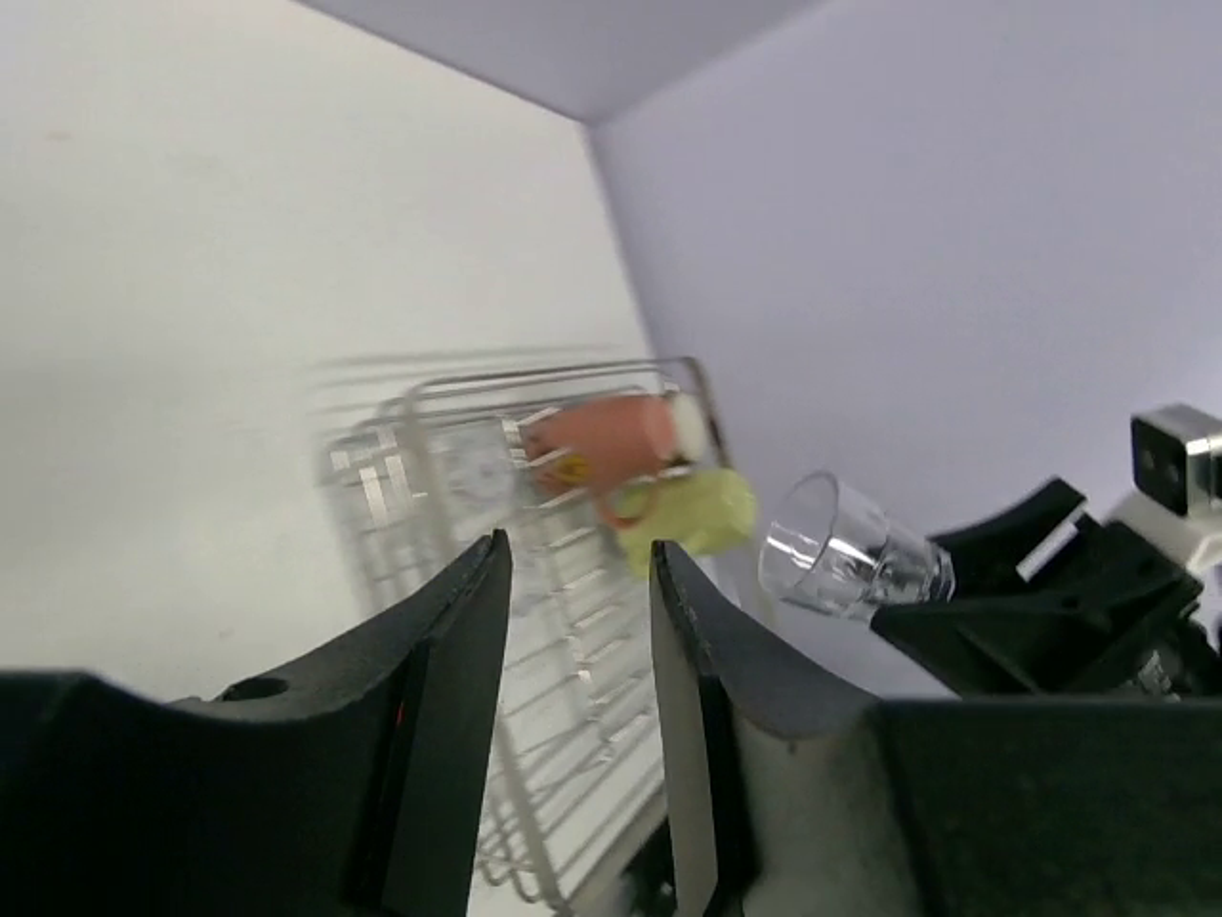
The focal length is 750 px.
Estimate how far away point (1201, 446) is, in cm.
31.5
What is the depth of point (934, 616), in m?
0.321
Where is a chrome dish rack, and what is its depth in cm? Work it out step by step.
Location: (596, 753)
Opposite edges: (497, 373), (648, 836)
Apparent size = sqrt((648 - 497)**2 + (836 - 373)**2) = 487 px
Real size ~ 42.6 cm
Distance = focal length * real size / apparent size = 750 * 42.6 / 487 = 65.6 cm
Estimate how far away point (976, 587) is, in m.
0.375
